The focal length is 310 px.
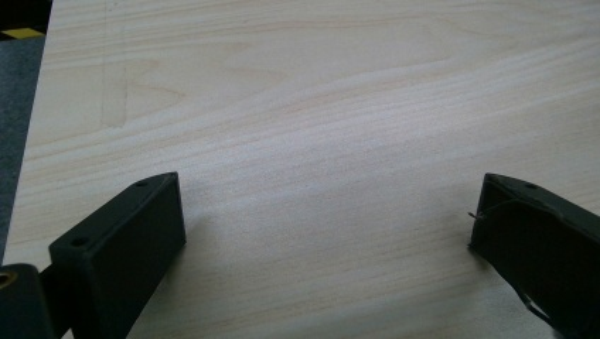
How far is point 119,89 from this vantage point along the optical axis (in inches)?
5.05

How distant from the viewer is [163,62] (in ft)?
0.441

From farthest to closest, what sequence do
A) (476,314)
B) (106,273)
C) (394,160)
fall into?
(394,160)
(476,314)
(106,273)

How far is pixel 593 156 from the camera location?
112mm

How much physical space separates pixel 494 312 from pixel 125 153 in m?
0.135

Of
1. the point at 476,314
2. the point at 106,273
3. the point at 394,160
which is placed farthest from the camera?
the point at 394,160

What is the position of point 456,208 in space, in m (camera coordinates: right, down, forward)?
(0.053, 0.013, 0.104)

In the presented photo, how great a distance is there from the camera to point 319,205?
0.105 metres

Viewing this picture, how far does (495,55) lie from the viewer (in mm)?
134

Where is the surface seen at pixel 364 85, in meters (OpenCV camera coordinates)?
(0.027, -0.035, 0.128)

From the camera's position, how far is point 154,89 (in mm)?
128

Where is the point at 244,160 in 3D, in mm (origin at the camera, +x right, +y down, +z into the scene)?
(-21, -3, 113)

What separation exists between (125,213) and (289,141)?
0.063m

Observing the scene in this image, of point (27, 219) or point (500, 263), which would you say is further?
point (27, 219)

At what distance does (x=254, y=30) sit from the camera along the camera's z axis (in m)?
0.143

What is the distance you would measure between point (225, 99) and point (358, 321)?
94mm

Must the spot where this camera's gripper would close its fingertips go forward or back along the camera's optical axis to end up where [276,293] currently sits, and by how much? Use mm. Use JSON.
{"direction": "back", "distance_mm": 20}

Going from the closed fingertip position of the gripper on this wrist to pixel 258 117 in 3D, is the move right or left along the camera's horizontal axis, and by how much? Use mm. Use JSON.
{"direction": "left", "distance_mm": 26}

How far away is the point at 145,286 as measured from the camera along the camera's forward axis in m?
0.071

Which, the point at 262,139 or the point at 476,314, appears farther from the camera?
the point at 262,139

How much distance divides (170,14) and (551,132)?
174 mm

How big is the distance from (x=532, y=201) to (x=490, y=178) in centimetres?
1.2

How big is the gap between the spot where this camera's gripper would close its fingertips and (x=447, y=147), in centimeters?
4.8

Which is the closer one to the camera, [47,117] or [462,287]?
[462,287]

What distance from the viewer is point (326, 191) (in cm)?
10.7

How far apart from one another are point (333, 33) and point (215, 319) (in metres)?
0.126

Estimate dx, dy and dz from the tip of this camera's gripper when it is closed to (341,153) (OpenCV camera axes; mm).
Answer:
(6, -14, 0)
